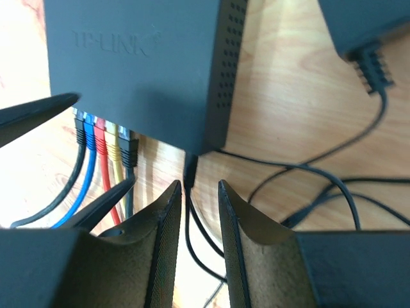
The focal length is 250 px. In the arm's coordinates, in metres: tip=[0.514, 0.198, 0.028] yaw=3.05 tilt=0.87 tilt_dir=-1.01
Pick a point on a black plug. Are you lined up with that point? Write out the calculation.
Black plug: at (190, 168)
Where the gripper would land if lowered straight down: (208, 183)
Error right in the picture ≈ 0.000 m
Error up in the picture ≈ 0.014 m
Picture right, in the arm's axes = (cos(yaw), sin(yaw)) = (cos(3.05), sin(3.05)) = (-0.996, 0.091)
Picture up, in the arm's axes = (-sin(yaw), cos(yaw)) = (-0.091, -0.996)
Move = error right * picture right + error up * picture up = 0.000 * (-0.996, 0.091) + 0.014 * (-0.091, -0.996) = (-0.001, -0.014) m
Target = tip + move = (0.514, 0.198) + (-0.001, -0.014) = (0.513, 0.184) m
Length of the move = sqrt((-0.001)^2 + (-0.014)^2) = 0.014 m
Lined up (within 0.02 m)? 0.014 < 0.02, so yes
